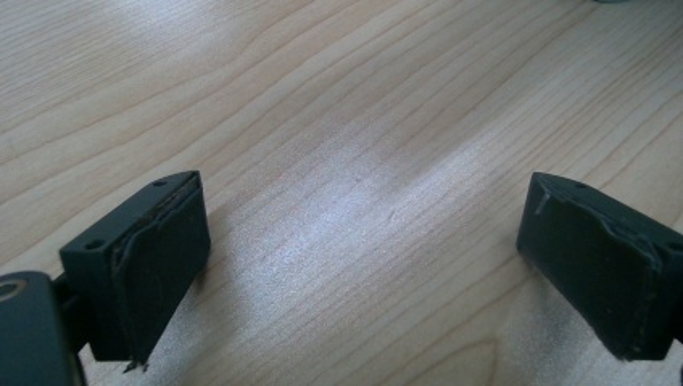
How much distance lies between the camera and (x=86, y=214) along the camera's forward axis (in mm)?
102

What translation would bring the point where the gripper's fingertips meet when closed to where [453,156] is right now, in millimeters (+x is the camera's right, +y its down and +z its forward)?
(26, -14, 1)

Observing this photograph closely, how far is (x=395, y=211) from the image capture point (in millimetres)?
105

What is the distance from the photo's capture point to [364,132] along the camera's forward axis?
116 mm

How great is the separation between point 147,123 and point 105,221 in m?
0.062

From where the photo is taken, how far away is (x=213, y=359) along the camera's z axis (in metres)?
0.088

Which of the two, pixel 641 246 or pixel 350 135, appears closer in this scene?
pixel 641 246

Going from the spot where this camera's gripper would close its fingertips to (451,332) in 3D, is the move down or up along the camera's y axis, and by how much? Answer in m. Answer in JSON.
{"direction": "down", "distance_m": 0.034}

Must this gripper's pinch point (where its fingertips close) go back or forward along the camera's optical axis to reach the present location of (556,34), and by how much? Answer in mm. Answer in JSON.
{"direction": "forward", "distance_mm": 24}

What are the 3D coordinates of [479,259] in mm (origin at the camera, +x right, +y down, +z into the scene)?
(39, 19, 99)

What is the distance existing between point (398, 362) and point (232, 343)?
0.043 meters

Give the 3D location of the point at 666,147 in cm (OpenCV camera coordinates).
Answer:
(10.8, -1.5, 11.5)

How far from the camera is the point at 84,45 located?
12.9 cm

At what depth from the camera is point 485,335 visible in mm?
91

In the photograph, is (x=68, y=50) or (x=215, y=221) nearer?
(x=215, y=221)

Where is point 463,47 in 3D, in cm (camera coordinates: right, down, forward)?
(4.6, -5.5, 13.2)

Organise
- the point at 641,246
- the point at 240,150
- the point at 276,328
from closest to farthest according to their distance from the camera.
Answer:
the point at 641,246, the point at 276,328, the point at 240,150

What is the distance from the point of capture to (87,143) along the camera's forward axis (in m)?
0.112

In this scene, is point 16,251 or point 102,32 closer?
point 16,251

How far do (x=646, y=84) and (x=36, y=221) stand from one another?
8.16 inches

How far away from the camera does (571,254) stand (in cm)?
7.2

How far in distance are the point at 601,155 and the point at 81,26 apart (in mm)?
193

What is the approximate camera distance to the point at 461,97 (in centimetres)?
12.2

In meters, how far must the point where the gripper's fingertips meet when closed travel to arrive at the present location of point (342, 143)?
0.021

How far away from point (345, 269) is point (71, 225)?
8.1 cm

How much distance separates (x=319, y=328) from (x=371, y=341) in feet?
0.045

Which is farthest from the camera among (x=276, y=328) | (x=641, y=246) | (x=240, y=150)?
(x=240, y=150)
